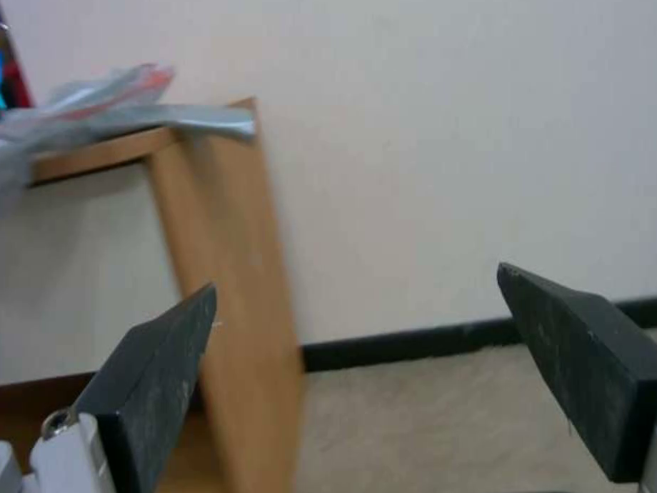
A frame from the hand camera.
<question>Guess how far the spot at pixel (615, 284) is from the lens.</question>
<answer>Around 71cm.</answer>
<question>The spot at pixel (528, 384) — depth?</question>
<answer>Around 67cm.</answer>
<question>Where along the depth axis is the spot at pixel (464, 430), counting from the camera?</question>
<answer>Around 61cm.</answer>
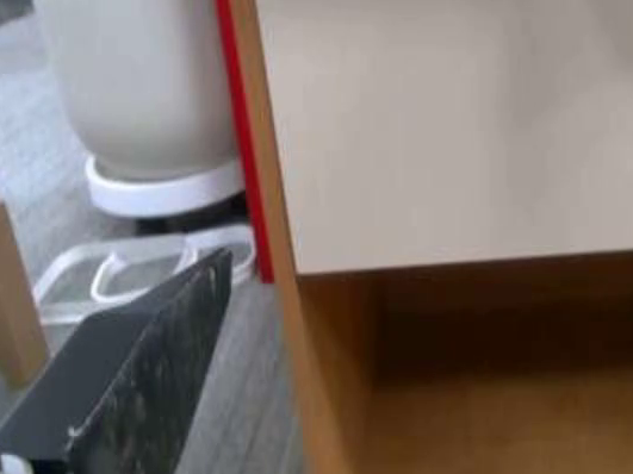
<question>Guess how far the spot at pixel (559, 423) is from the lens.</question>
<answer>Around 51cm.</answer>
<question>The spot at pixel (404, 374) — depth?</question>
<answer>Around 60cm.</answer>
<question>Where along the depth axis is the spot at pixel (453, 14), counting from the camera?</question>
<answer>Around 27cm.</answer>
